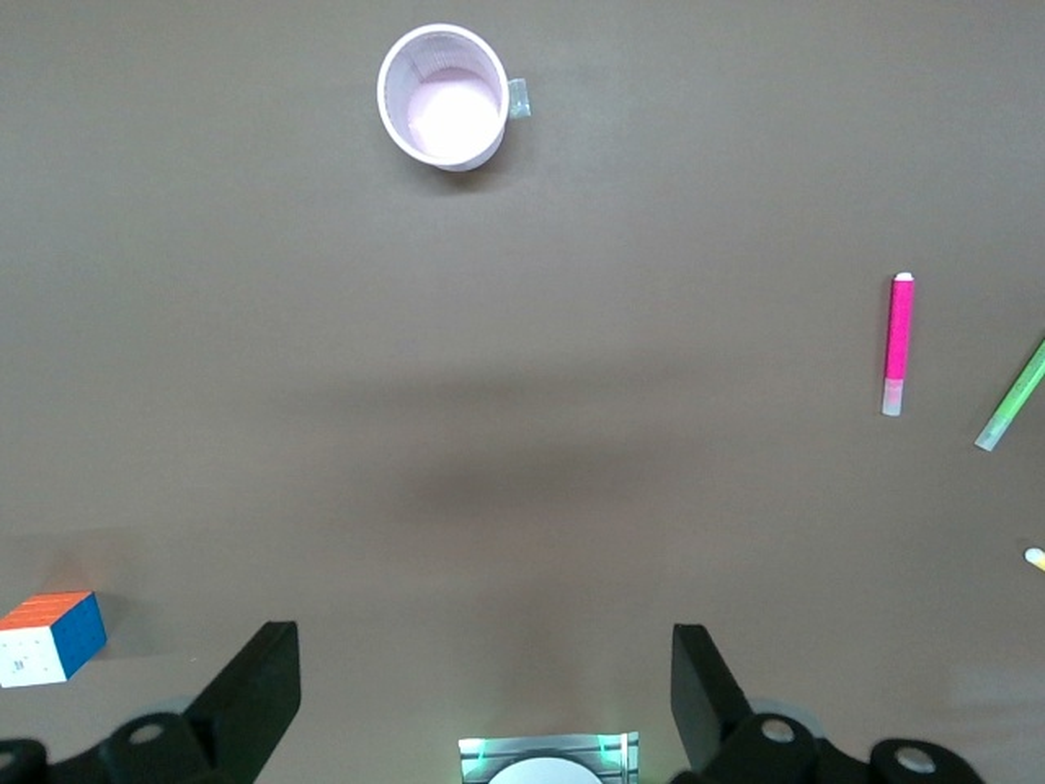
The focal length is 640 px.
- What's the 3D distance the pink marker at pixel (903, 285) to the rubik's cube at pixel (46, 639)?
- 833 mm
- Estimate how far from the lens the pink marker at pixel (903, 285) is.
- 562 mm
